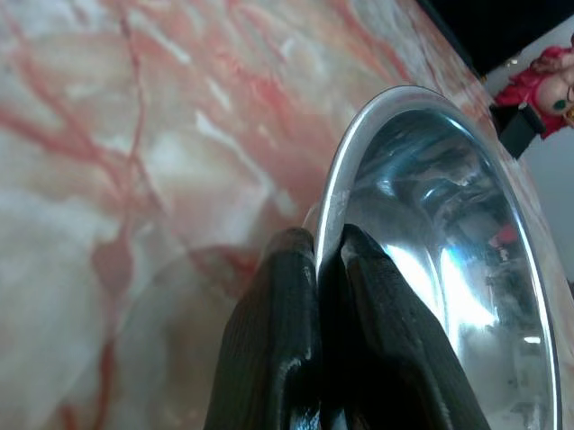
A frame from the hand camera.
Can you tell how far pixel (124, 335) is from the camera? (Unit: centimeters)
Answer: 11.5
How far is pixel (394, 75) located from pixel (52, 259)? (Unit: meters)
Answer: 0.385
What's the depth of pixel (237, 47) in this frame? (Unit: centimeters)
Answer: 22.8
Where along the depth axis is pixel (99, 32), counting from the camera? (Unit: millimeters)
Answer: 164
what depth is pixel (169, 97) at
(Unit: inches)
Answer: 6.8
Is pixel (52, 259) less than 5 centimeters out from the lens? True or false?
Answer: False.
